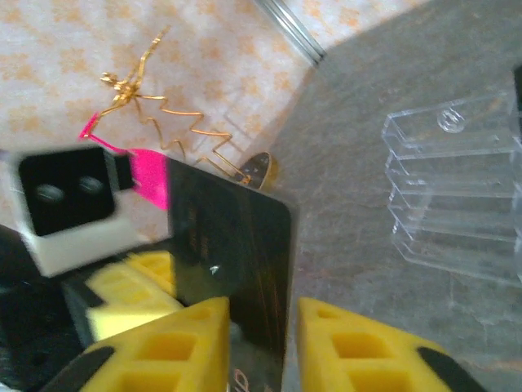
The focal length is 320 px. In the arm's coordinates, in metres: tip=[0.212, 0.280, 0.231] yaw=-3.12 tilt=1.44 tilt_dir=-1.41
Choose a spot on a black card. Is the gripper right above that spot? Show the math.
Black card: pixel (232, 234)
Spot straight below the gripper: (265, 313)
Offset right in the image ≈ 0.012 m, after correcting for the viewing angle (in raw pixels, the point is left of the landing spot)
Offset up in the image ≈ 0.007 m
Image right, in the arm's axes = (cos(yaw), sin(yaw)) = (cos(-3.12), sin(-3.12)) = (-1.000, -0.022)
Image up, in the arm's axes = (-sin(yaw), cos(yaw)) = (0.022, -1.000)
Move = offset right * image right + offset up * image up = 0.012 * (-1.000, -0.022) + 0.007 * (0.022, -1.000) = (-0.012, -0.007) m
New position = tip + move = (0.212, 0.280) + (-0.012, -0.007) = (0.200, 0.273) m
Length of the move = sqrt((-0.012)^2 + (-0.007)^2) = 0.014 m
Lined up (within 0.02 m)? 0.014 < 0.02, so yes
